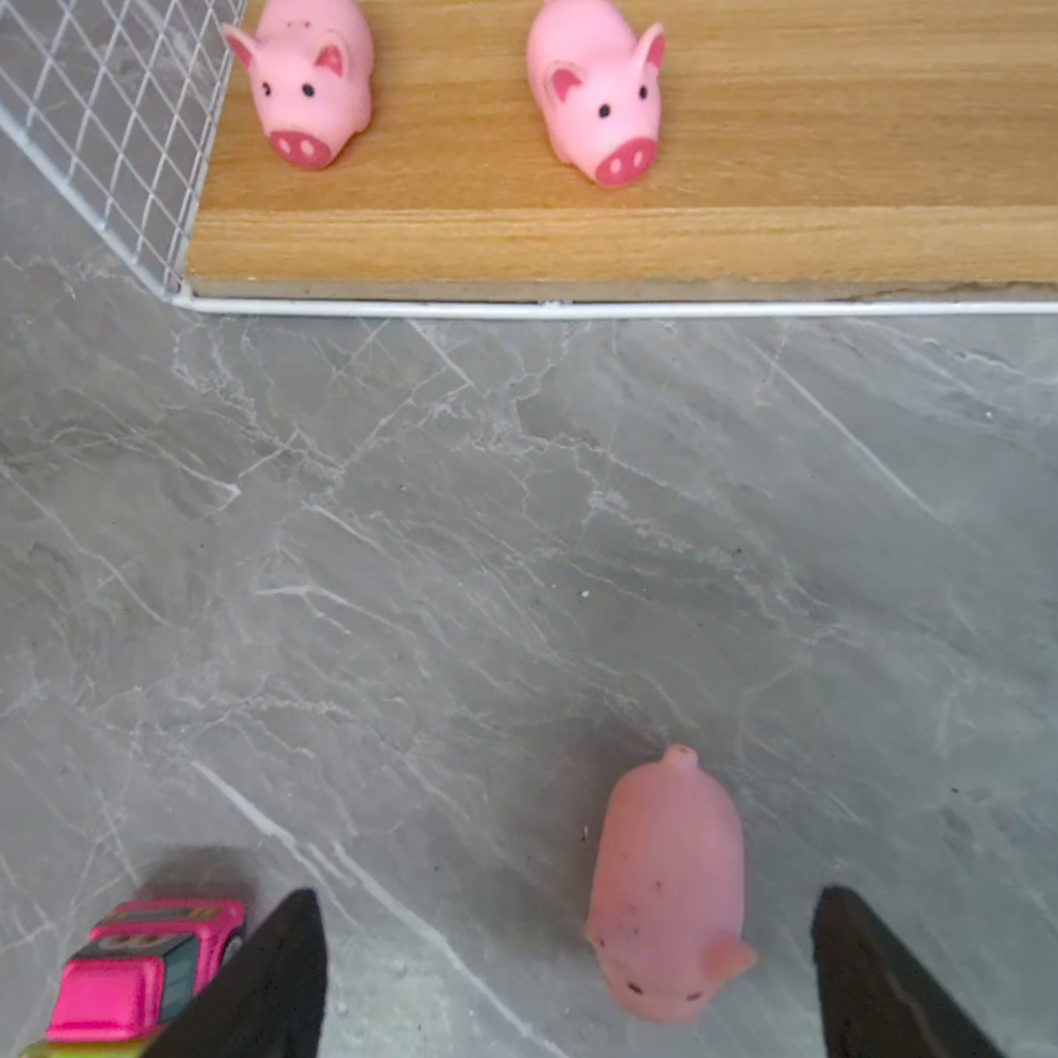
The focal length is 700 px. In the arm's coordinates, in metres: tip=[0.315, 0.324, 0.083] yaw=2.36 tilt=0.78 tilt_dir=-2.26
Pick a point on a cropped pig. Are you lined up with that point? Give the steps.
Cropped pig: pixel (589, 66)
Going straight down, the gripper lands at: (586, 868)
Offset right in the image ≈ 0.006 m
Offset up in the image ≈ 0.175 m
Image right, in the arm's axes = (cos(yaw), sin(yaw)) = (cos(2.36), sin(2.36)) = (-0.710, 0.704)
Image up, in the arm's axes = (-sin(yaw), cos(yaw)) = (-0.704, -0.710)
Move = offset right × image right + offset up × image up = 0.006 × (-0.710, 0.704) + 0.175 × (-0.704, -0.710) = (-0.127, -0.120) m
New position = tip + move = (0.315, 0.324) + (-0.127, -0.120) = (0.188, 0.204) m
Distance to move = √((-0.127)² + (-0.120)²) = 0.175 m
Lined up (within 0.02 m)? 0.175 ≥ 0.02, so no
